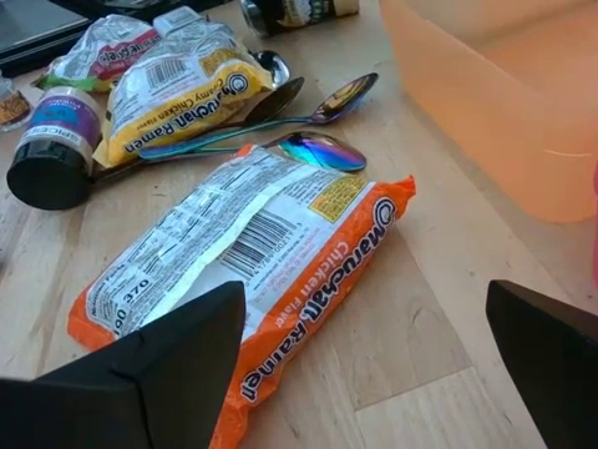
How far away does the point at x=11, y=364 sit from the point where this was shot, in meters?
0.210 meters from the camera.
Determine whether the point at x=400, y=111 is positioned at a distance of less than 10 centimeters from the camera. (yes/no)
no
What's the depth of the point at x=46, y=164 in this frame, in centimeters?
I'd estimate 27.2 centimeters.
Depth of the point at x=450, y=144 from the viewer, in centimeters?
Looks like 23.1 centimeters.
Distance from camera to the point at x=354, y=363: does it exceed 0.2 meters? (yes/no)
no
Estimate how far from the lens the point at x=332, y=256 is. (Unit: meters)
About 0.165 meters from the camera.
